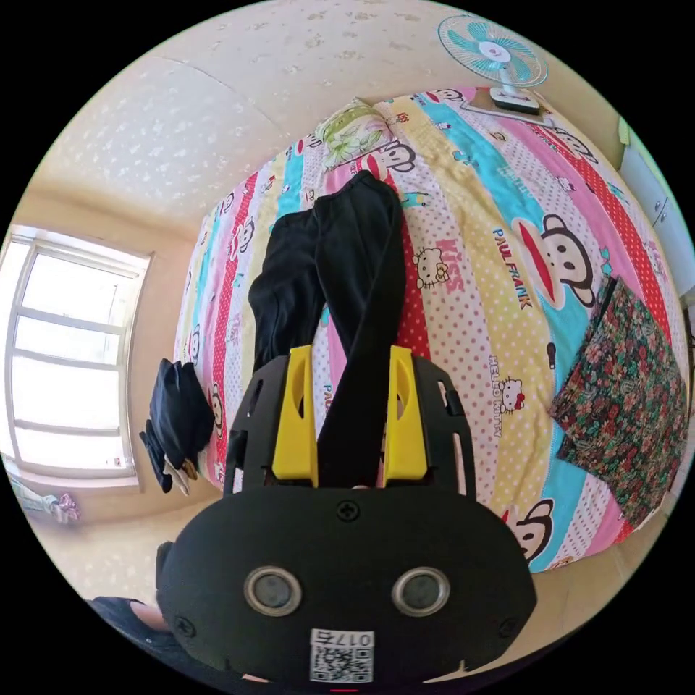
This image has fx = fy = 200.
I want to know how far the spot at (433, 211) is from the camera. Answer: Approx. 30.1 cm.
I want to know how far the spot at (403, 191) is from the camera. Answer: Approx. 33.5 cm.
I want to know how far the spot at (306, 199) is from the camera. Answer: Approx. 48.5 cm.
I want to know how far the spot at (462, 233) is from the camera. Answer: Approx. 27.5 cm.
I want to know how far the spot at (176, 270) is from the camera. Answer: Approx. 103.4 cm.
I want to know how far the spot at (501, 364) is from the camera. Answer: Approx. 23.9 cm.
